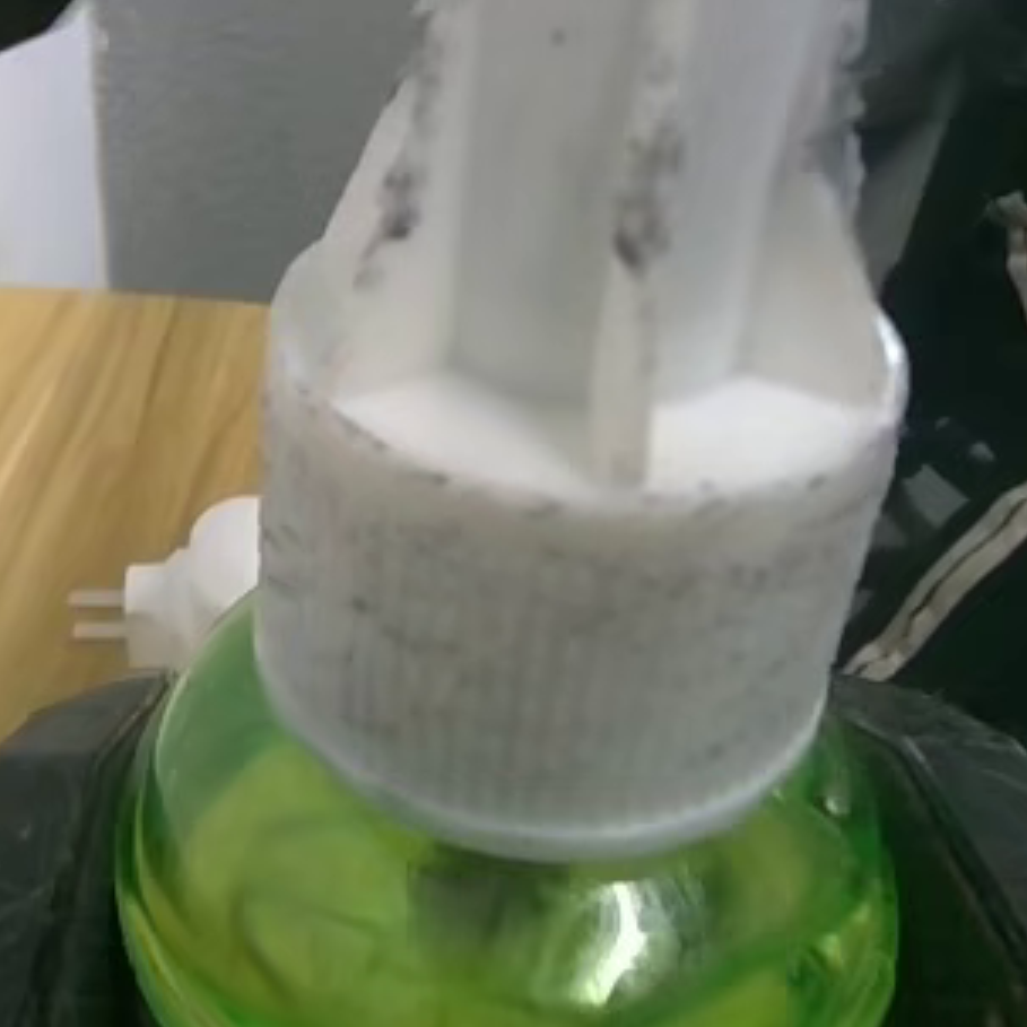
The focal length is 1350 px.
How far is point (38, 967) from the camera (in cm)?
6.2
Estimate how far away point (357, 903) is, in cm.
6.1
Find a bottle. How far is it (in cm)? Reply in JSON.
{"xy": [506, 896], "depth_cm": 6.0}
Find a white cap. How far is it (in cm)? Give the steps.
Position in the image: (482, 371)
Endpoints: (276, 311), (889, 333)
Span in pixels = sqrt((889 - 276)^2 + (333 - 311)^2) = 613 px
Real span ≈ 2.6 cm
Distance from the camera = focal length * real span / span in pixels = 1350 * 2.6 / 613 = 5.7 cm
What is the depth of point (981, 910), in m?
0.07
